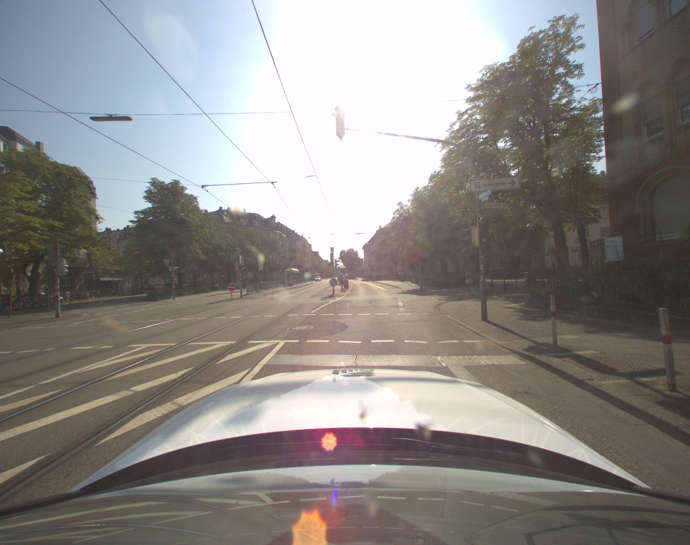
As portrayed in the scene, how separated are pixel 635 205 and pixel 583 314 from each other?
7736 mm

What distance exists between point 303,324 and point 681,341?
26.1 ft

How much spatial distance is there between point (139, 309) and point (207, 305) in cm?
418

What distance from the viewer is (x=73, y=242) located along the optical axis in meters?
25.6

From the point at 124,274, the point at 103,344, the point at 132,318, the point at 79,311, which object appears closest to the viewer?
the point at 103,344

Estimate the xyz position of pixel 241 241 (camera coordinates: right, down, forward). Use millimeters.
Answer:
(-20395, -5486, 48733)

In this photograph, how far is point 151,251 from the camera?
101ft

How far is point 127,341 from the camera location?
671cm

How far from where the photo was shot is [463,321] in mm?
7866

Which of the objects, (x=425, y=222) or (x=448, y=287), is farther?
(x=425, y=222)

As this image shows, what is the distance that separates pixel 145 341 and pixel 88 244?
32480 mm

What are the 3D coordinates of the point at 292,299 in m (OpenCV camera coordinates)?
(-3.89, 1.93, 17.61)

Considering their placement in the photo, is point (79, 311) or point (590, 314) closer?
point (590, 314)

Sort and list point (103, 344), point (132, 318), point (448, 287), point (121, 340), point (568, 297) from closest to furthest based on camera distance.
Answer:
point (103, 344)
point (121, 340)
point (568, 297)
point (132, 318)
point (448, 287)

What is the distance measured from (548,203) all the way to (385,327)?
1686 cm

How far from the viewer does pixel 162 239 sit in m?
28.4

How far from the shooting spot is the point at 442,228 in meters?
24.4

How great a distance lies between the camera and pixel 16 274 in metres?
28.1

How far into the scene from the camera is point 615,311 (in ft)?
20.1

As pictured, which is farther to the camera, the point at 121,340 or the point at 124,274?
the point at 124,274

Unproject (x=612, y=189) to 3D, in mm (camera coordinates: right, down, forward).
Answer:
(11851, -3635, 11641)

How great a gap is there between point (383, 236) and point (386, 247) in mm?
4624

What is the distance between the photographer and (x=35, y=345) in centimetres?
696
